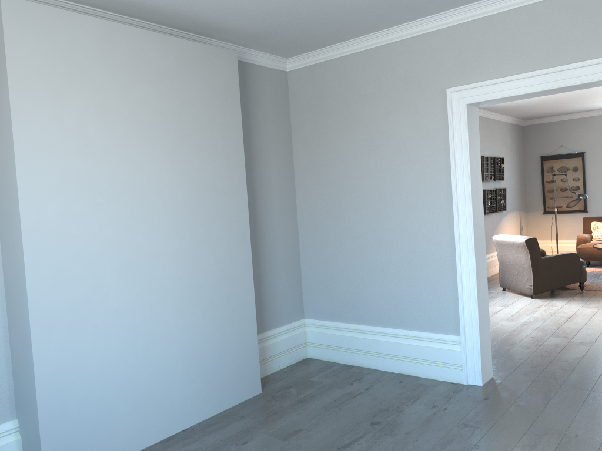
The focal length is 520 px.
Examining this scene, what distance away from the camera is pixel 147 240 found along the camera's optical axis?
326cm

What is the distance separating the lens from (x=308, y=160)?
472cm

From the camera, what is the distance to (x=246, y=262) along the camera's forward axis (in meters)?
3.93

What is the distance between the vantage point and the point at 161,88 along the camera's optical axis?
3.38 metres

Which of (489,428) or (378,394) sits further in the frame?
(378,394)

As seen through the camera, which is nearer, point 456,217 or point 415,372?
point 456,217

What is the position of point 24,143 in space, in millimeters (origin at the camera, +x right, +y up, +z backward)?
(-1433, 408, -2707)

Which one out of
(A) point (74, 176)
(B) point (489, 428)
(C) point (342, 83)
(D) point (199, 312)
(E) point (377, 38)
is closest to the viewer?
(A) point (74, 176)

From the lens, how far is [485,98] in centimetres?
367

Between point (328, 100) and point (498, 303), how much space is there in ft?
12.1

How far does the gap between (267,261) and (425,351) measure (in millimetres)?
1501

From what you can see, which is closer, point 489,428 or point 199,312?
point 489,428

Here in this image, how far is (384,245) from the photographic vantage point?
429cm

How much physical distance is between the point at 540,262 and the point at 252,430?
4770 mm

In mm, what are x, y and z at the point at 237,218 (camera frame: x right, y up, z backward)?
(-473, 25, -3867)

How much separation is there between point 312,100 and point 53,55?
232 centimetres

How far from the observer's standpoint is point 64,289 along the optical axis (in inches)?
112

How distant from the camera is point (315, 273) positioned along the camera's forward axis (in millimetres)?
4764

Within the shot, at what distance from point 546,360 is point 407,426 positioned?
1.72 meters

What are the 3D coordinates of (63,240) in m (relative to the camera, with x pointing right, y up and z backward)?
(-1.30, -0.10, -2.85)

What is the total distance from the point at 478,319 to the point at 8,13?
352 cm

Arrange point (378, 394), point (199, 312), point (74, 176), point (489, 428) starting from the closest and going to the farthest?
point (74, 176) < point (489, 428) < point (199, 312) < point (378, 394)

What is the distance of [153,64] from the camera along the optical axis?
333 centimetres
